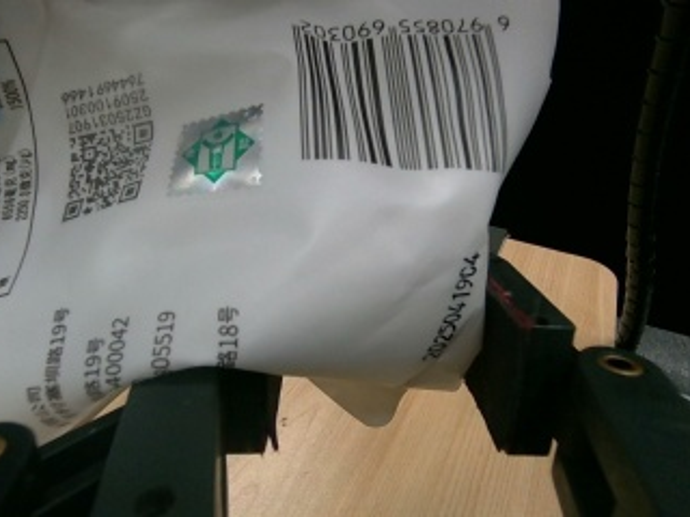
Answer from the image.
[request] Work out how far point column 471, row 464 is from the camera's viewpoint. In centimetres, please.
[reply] 21.3 centimetres
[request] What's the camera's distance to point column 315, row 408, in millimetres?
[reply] 234 millimetres
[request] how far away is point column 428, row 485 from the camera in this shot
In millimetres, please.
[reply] 203 millimetres
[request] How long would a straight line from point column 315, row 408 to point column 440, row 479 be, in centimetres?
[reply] 6.7 centimetres
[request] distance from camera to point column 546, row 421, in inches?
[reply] 3.0 inches
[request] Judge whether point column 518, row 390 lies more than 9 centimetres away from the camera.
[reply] no
